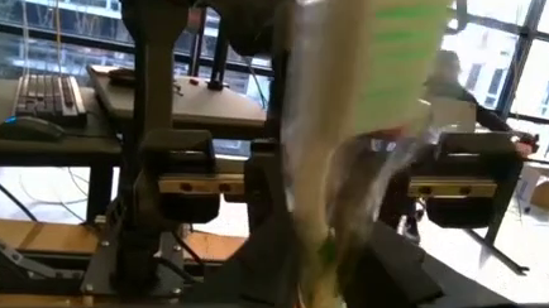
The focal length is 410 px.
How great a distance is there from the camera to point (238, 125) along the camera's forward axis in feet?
3.481

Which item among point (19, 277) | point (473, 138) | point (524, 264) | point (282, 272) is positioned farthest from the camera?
point (524, 264)

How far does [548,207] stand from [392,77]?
15.967 feet

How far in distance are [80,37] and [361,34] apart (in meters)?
3.710

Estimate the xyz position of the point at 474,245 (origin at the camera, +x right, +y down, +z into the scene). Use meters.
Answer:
(1.509, 0.689, 3.045)

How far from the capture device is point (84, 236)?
66.1cm

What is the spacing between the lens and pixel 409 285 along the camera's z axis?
0.062 metres

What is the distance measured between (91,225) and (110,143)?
28.8 cm

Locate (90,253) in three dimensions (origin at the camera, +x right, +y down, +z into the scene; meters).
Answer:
(-0.266, 0.143, 0.597)

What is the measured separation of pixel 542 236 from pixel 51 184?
371.0 centimetres

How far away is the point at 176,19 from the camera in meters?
0.496

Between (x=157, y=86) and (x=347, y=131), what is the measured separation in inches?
18.31

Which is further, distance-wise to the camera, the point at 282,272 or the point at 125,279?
the point at 125,279

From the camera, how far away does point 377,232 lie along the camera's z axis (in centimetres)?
8.3

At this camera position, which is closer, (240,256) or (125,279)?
(240,256)

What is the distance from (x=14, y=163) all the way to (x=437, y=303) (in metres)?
0.931

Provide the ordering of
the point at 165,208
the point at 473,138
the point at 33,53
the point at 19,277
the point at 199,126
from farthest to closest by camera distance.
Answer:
the point at 33,53
the point at 199,126
the point at 19,277
the point at 165,208
the point at 473,138

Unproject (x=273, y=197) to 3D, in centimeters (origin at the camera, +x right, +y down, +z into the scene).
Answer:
(0.0, 1.9, 18.5)

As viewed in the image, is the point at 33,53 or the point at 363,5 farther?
the point at 33,53

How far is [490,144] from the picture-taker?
0.196 metres

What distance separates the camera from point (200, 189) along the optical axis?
0.213 meters

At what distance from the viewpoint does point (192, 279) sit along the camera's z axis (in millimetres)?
567

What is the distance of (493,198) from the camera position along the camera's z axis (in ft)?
0.683
